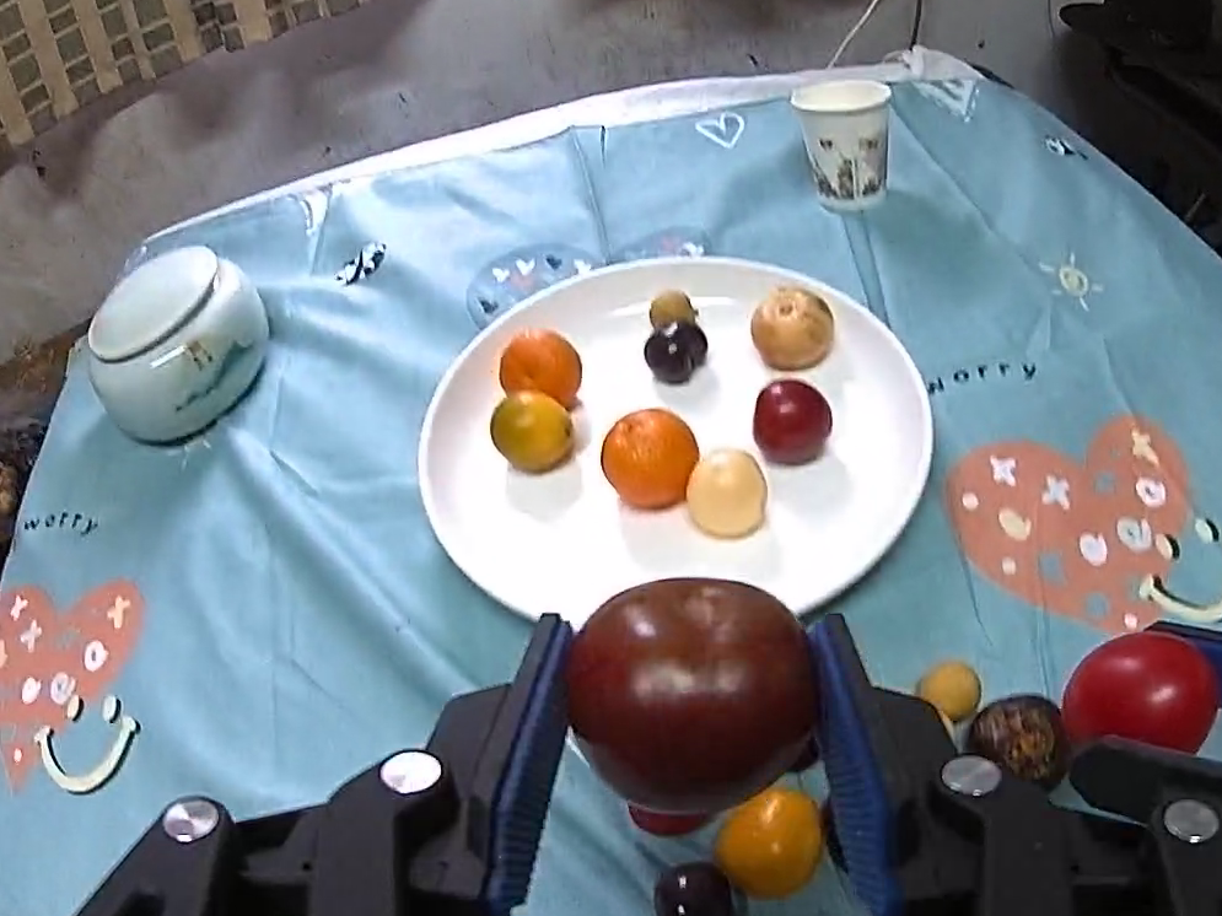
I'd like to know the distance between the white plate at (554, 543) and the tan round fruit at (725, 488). about 8.6 cm
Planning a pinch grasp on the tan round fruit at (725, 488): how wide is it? about 3.5 cm
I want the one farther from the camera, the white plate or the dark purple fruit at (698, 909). the white plate
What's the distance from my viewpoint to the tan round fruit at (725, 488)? about 33.1 cm
